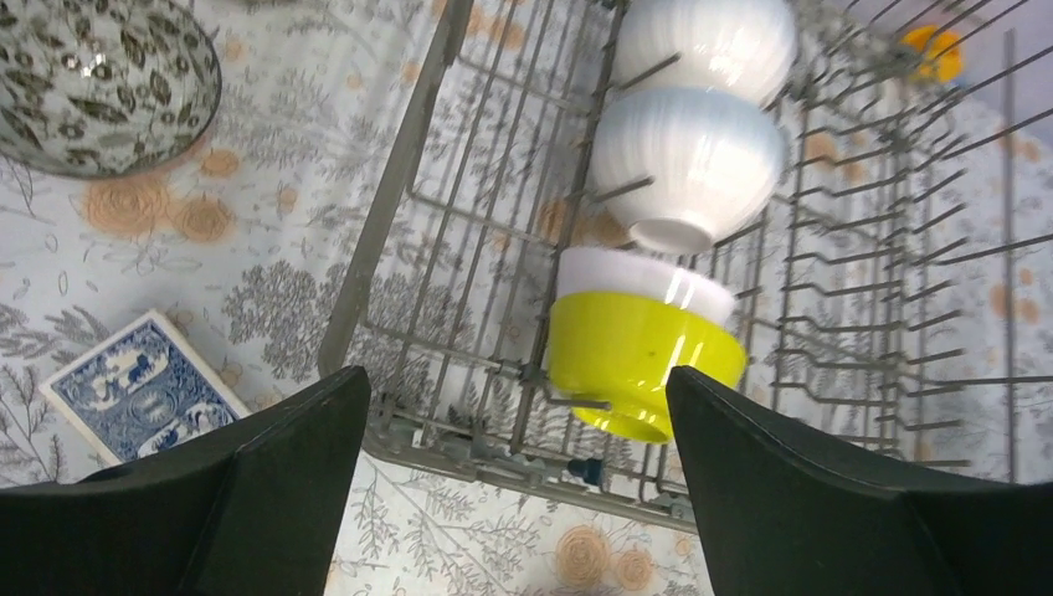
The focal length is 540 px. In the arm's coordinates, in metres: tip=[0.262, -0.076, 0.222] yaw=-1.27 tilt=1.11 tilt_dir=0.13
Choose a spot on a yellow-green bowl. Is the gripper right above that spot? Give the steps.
Yellow-green bowl: at (623, 335)
Spot straight below the gripper: (417, 397)
Gap right in the picture ≈ 0.082 m
Gap up in the picture ≈ 0.027 m
Picture right, in the arm's axes = (cos(yaw), sin(yaw)) = (cos(-1.27), sin(-1.27)) = (0.296, -0.955)
Picture up, in the arm's axes = (-sin(yaw), cos(yaw)) = (0.955, 0.296)
Move = gap right · picture right + gap up · picture up = 0.082 · (0.296, -0.955) + 0.027 · (0.955, 0.296) = (0.050, -0.070) m
Target = tip + move = (0.262, -0.076) + (0.050, -0.070) = (0.312, -0.146) m
Distance to move = √(0.050² + (-0.070)²) = 0.086 m
Lined up (within 0.02 m)? 0.086 ≥ 0.02, so no
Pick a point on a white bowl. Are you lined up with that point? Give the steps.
White bowl: at (733, 36)
Spot straight below the gripper: (417, 397)
Gap right in the picture ≈ 0.157 m
Gap up in the picture ≈ 0.210 m
Picture right, in the arm's axes = (cos(yaw), sin(yaw)) = (cos(-1.27), sin(-1.27)) = (0.296, -0.955)
Picture up, in the arm's axes = (-sin(yaw), cos(yaw)) = (0.955, 0.296)
Move = gap right · picture right + gap up · picture up = 0.157 · (0.296, -0.955) + 0.210 · (0.955, 0.296) = (0.247, -0.088) m
Target = tip + move = (0.262, -0.076) + (0.247, -0.088) = (0.509, -0.164) m
Distance to move = √(0.247² + (-0.088)²) = 0.262 m
Lined up (within 0.02 m)? 0.262 ≥ 0.02, so no
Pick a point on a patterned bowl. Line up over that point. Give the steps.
Patterned bowl: at (111, 83)
Spot straight below the gripper: (417, 397)
Gap right in the picture ≈ -0.192 m
Gap up in the picture ≈ 0.181 m
Picture right, in the arm's axes = (cos(yaw), sin(yaw)) = (cos(-1.27), sin(-1.27)) = (0.296, -0.955)
Picture up, in the arm's axes = (-sin(yaw), cos(yaw)) = (0.955, 0.296)
Move = gap right · picture right + gap up · picture up = -0.192 · (0.296, -0.955) + 0.181 · (0.955, 0.296) = (0.116, 0.237) m
Target = tip + move = (0.262, -0.076) + (0.116, 0.237) = (0.378, 0.161) m
Distance to move = √(0.116² + 0.237²) = 0.264 m
Lined up before moving (within 0.02 m)? 0.264 ≥ 0.02, so no
